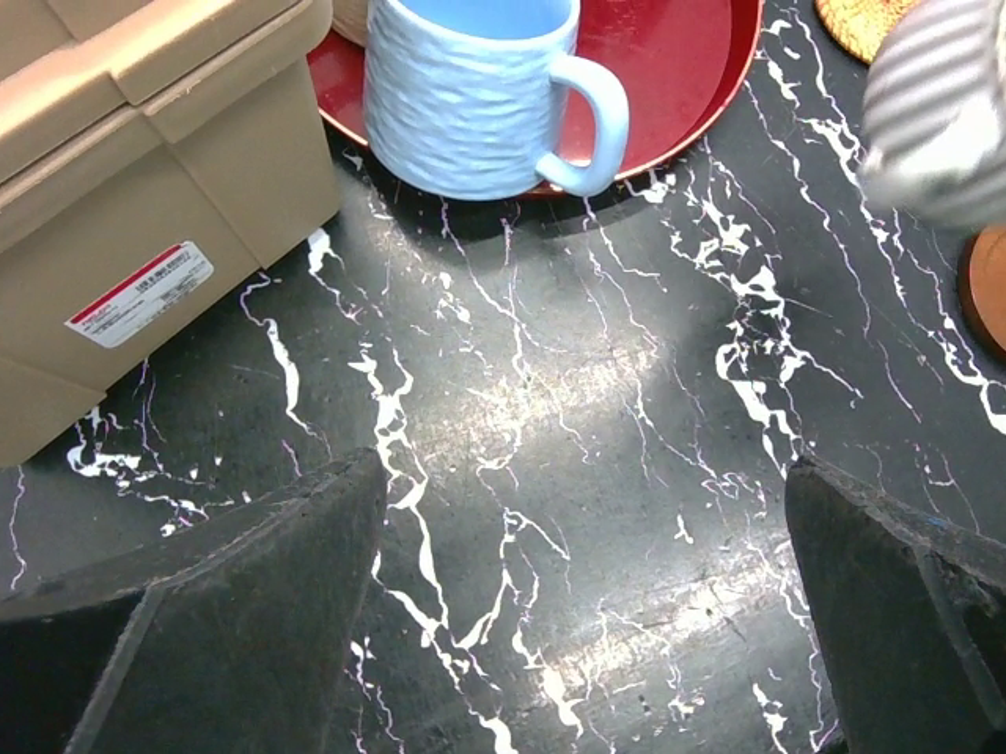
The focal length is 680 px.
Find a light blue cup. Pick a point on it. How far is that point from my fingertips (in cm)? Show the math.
Where the fingertips would meet: at (583, 464), depth ≈ 14.9 cm
Light blue cup: at (475, 66), depth ≈ 28.0 cm
Ahead = object depth - fingertip depth = 28.0 - 14.9 = 13.1 cm
Right of the fingertips ≈ -4.7 cm
Down from the fingertips ≈ -14.9 cm
Distance = √(ahead² + right² + down²) = √(13.1² + (-4.7)² + (-14.9)²) = 20.4 cm
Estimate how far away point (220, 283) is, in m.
0.317
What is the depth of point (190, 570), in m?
0.081
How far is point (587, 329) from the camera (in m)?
0.376
